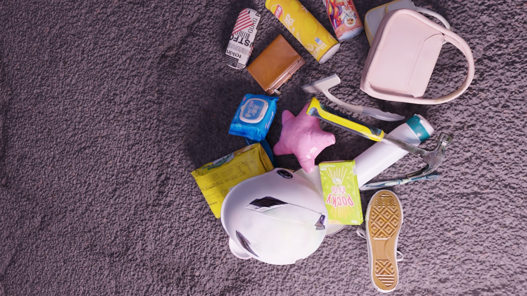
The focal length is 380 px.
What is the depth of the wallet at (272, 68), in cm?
100.6
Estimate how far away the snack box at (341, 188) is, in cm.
91.8
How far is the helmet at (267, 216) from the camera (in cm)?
87.3
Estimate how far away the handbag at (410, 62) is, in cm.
83.5
